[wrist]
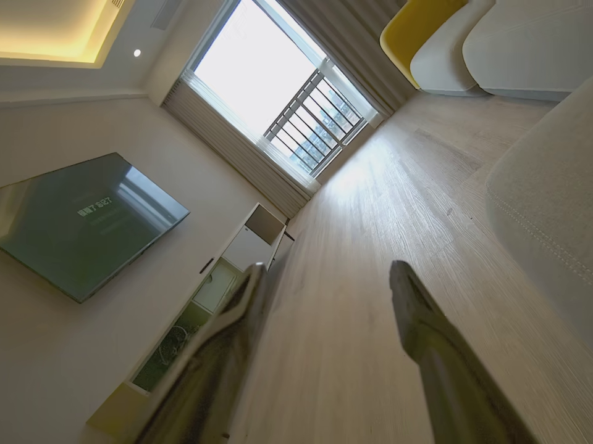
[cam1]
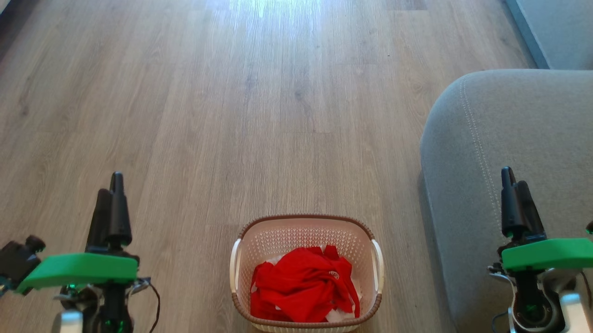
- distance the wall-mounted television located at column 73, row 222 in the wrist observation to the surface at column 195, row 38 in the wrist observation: 2.4 m
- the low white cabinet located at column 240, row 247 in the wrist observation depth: 2.2 m
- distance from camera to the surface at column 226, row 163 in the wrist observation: 3.7 m
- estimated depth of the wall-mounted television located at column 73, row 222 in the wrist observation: 1.8 m
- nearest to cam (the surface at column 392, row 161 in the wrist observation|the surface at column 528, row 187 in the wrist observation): the surface at column 528, row 187 in the wrist observation
